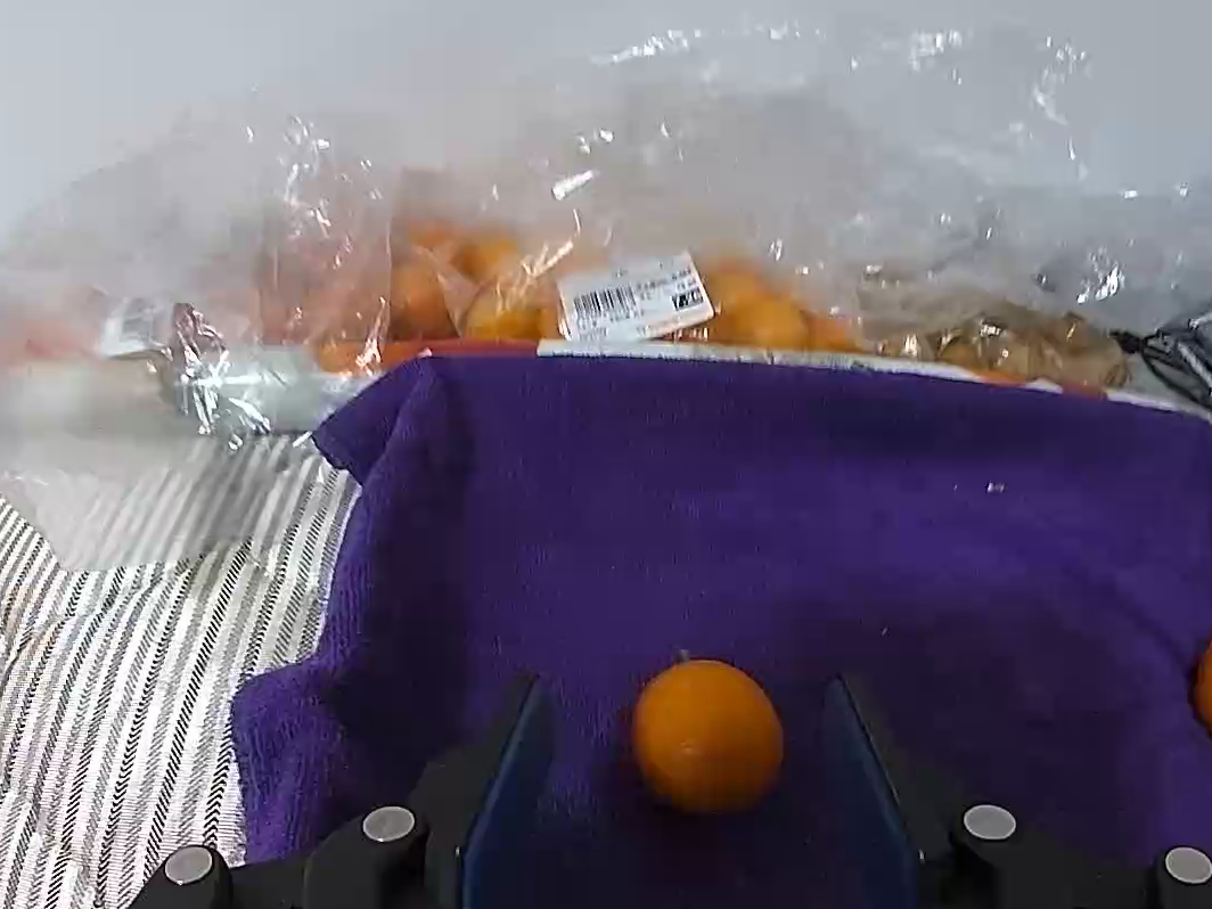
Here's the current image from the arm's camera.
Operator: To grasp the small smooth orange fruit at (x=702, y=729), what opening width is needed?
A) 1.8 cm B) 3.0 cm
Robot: B
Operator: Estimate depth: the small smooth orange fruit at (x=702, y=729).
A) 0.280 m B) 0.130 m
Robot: B
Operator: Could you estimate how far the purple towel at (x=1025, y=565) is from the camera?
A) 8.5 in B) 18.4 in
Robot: A
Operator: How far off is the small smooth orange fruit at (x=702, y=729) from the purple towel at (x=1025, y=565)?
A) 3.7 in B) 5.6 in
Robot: B
